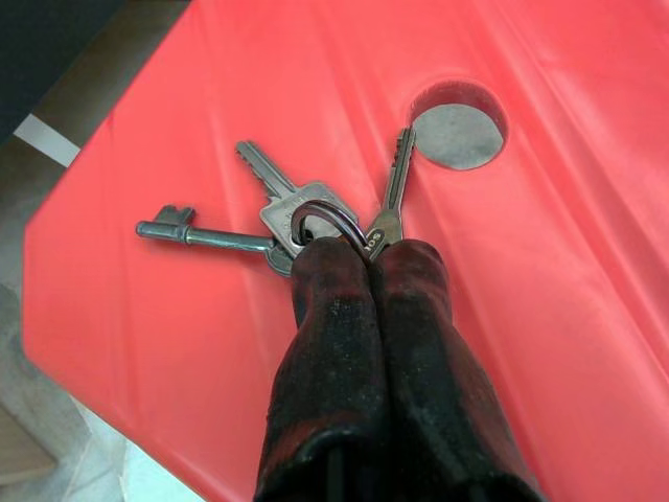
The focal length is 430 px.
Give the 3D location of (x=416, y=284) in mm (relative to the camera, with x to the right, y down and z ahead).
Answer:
(14, 6, 73)

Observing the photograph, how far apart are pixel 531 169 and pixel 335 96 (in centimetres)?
6.5

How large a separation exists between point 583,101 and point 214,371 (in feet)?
0.409

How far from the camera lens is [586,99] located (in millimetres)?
118

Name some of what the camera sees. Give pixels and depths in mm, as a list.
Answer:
- keys (283, 219): 127 mm

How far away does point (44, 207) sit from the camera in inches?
5.89

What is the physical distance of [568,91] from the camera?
12.0cm

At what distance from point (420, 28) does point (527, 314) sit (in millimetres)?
98

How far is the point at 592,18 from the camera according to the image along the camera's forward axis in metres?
0.128

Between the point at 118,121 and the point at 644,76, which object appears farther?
the point at 118,121

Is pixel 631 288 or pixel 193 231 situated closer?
pixel 631 288

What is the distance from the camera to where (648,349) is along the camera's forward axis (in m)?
0.093

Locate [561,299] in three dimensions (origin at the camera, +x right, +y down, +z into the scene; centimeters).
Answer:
(5.4, 1.3, 10.1)

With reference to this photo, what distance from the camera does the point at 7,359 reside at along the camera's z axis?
65.1 centimetres

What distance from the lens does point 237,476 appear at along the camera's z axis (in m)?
0.100

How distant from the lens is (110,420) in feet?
0.384

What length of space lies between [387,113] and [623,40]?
71mm

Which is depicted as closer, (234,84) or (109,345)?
(109,345)
